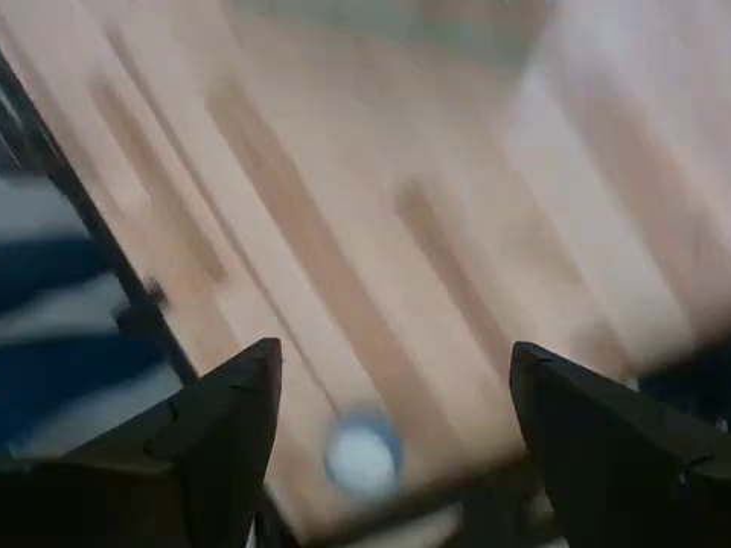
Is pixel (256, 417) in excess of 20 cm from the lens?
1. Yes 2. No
2
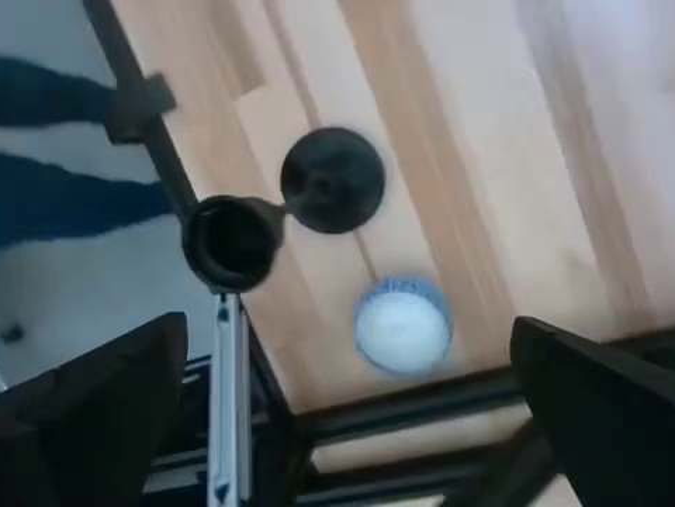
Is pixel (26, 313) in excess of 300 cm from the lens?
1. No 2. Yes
1
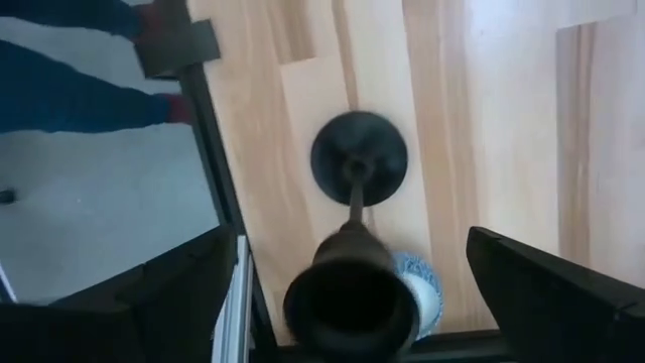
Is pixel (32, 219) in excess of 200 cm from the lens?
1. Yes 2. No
2
